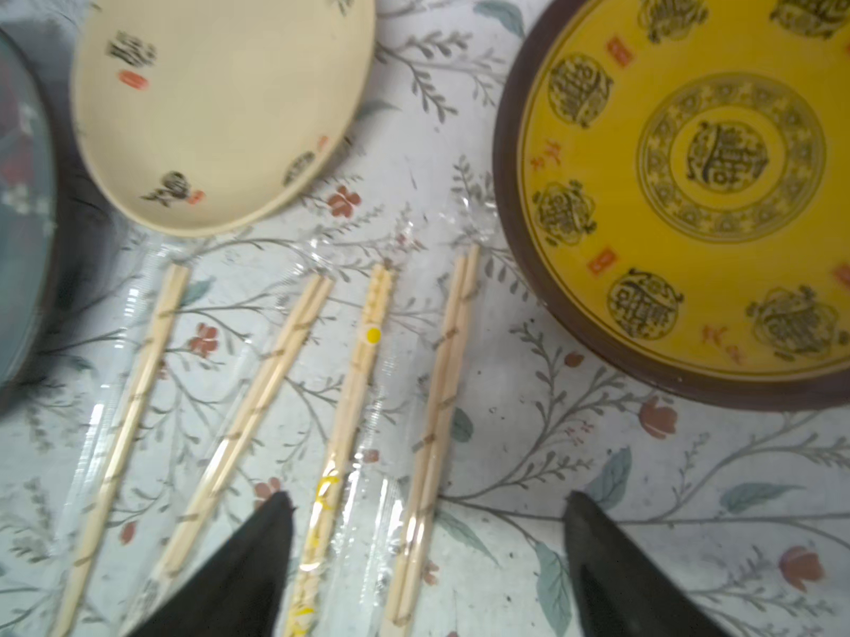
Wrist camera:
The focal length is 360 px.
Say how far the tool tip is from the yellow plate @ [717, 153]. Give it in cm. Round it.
14 centimetres
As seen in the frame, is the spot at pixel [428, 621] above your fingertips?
no
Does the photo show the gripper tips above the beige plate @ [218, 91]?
no
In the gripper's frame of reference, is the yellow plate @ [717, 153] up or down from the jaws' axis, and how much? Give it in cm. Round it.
up: 8 centimetres
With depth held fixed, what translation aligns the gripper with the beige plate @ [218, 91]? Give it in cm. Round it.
left: 10 centimetres; up: 10 centimetres
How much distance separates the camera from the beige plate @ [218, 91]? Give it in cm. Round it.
17 centimetres
